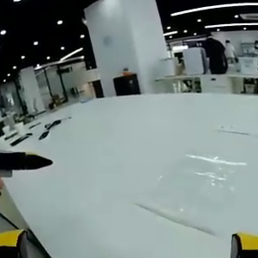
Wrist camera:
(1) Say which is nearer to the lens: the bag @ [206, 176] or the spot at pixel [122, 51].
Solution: the bag @ [206, 176]
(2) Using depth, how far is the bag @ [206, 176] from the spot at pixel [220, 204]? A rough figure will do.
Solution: 9 cm
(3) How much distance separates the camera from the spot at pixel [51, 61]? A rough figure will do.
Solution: 570 cm
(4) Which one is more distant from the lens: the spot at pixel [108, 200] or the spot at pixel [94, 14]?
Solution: the spot at pixel [94, 14]
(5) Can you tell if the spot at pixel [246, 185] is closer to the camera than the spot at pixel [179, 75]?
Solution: yes
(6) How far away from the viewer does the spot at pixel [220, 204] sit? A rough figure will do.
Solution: 27 cm
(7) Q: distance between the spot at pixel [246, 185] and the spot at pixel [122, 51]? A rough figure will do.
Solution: 320 cm
